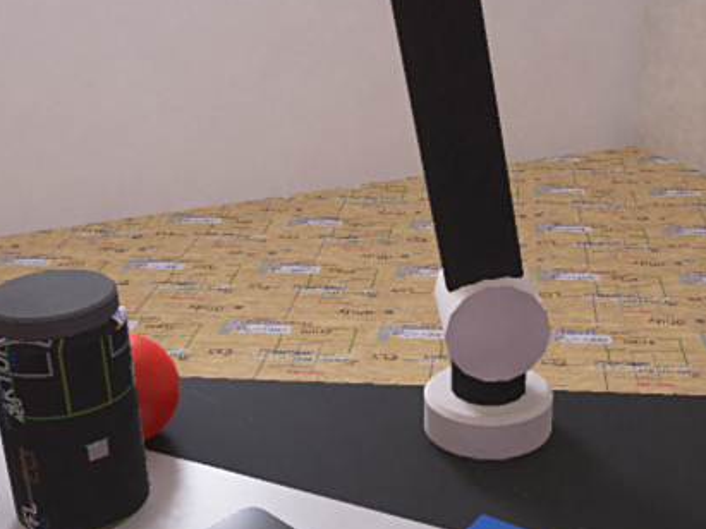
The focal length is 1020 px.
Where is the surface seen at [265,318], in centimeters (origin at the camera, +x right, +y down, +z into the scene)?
(-21.3, 13.4, 252.8)

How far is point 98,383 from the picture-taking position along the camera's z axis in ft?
2.020

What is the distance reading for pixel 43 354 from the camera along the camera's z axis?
1.954 feet

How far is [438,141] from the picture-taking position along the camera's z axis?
0.646 metres

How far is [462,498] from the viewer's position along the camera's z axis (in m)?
0.669

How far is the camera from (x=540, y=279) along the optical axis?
2.699 meters

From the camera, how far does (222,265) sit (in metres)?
2.869

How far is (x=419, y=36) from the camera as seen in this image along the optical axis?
0.622 meters

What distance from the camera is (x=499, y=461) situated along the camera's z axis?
71.0 centimetres

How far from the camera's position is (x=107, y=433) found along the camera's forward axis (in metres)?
0.629

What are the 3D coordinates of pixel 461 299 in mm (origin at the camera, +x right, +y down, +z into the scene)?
(72, 23, 672)

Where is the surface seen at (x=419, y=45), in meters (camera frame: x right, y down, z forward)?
(0.041, -0.133, 0.624)
